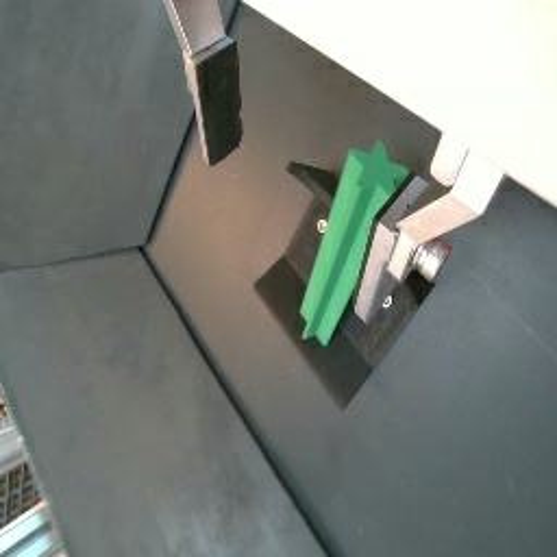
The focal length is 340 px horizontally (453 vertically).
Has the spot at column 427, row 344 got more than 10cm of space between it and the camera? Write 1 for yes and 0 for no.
1
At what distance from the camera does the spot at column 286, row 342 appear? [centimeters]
Maybe 35.9cm.
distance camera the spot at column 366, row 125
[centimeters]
Close to 29.3cm.
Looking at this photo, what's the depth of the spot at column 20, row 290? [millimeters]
Roughly 451mm from the viewpoint.
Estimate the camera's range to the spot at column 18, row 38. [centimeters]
Maybe 35.0cm.
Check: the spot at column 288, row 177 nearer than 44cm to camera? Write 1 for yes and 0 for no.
1
